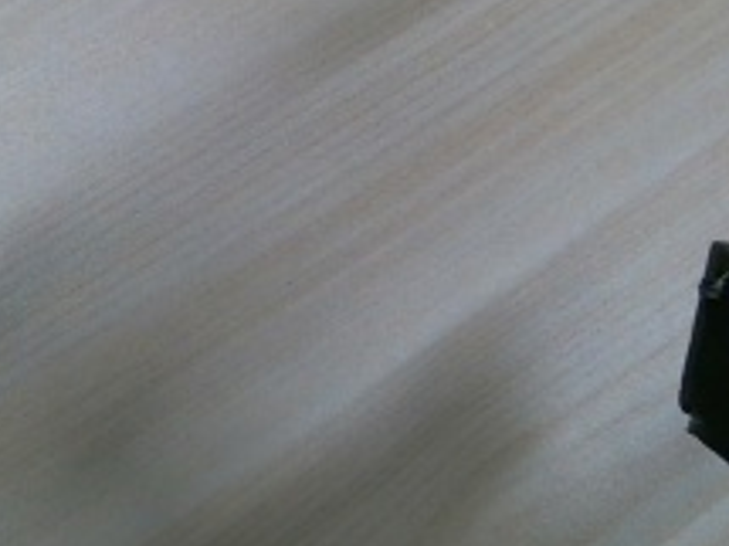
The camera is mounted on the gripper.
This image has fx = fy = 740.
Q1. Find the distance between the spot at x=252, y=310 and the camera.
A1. Around 12.7 centimetres

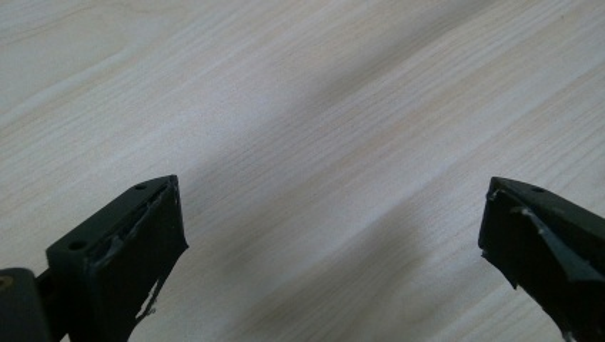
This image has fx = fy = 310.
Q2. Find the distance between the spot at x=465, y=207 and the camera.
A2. Around 12.7 centimetres

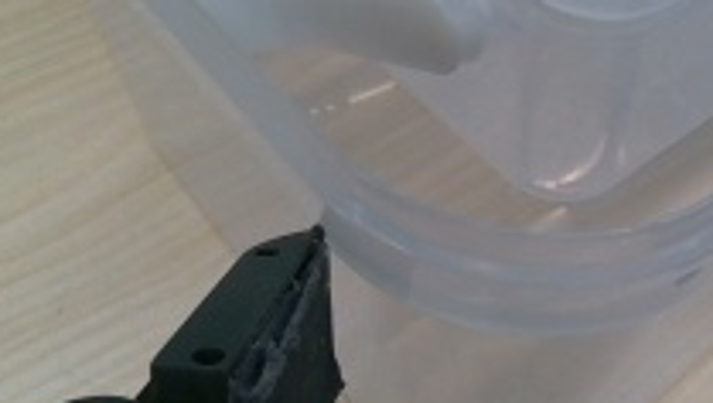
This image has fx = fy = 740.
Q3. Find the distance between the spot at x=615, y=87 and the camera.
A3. Around 24.0 centimetres

